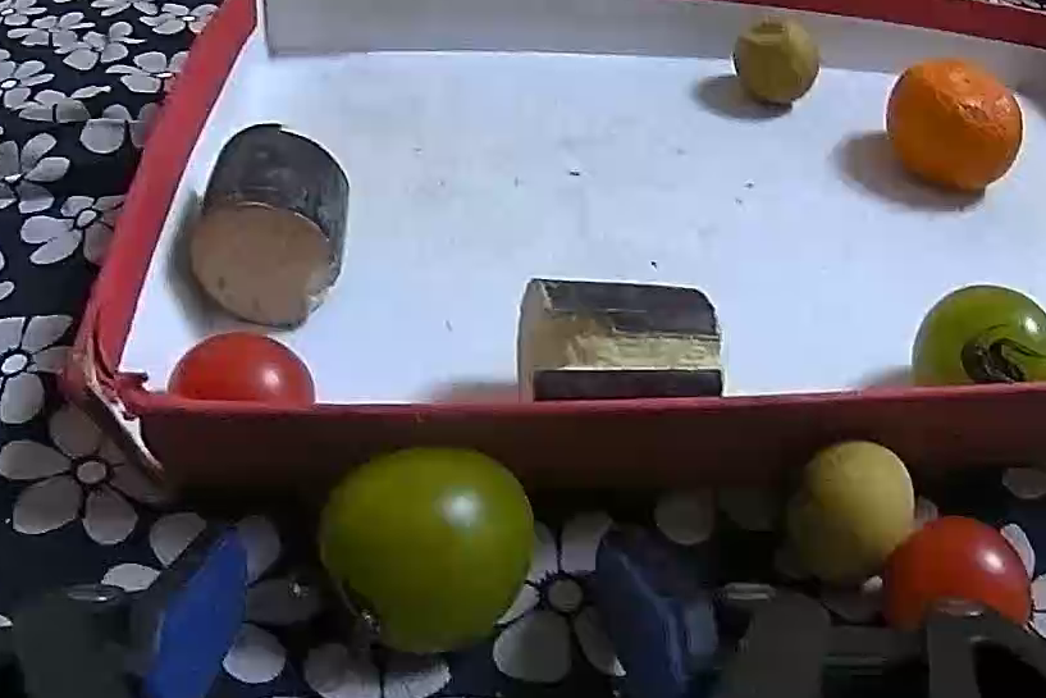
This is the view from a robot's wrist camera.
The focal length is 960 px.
Question: An instruction says 'move ___ from the orange at (954, 119) to reach the round fruit at (428, 529)' in the camera's view. Which word would make it wrong, left or right?
Answer: right

Question: Suppose I rotate this shot 90° counterclockwise to make it portrait. Will the orange at (954, 119) sit higher or lower in the frame than the round fruit at (428, 529)?
Answer: higher

Question: Would the round fruit at (428, 529) need a longer hook than the orange at (954, 119) to pull it in to the camera?
Answer: no

Question: Is the sign of range_to(the yellow fruit at (854, 501)) minus range_to(the orange at (954, 119)) negative or positive?
Answer: negative

Question: In a Cartesian frame with y pointing up over the image, would subtracting the y of the round fruit at (428, 529) from the y of the orange at (954, 119) give a negative or positive number?
Answer: positive

